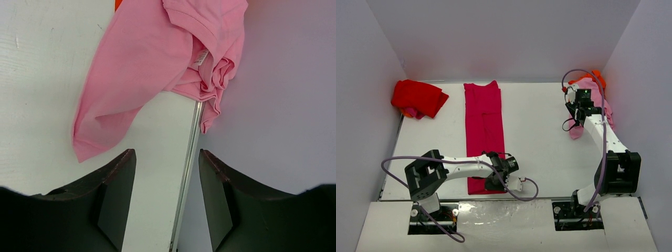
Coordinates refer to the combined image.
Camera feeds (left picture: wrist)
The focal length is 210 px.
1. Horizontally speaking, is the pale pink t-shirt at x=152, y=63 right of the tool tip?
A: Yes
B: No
B
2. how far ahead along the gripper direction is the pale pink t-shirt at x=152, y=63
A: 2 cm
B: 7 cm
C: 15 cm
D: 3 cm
C
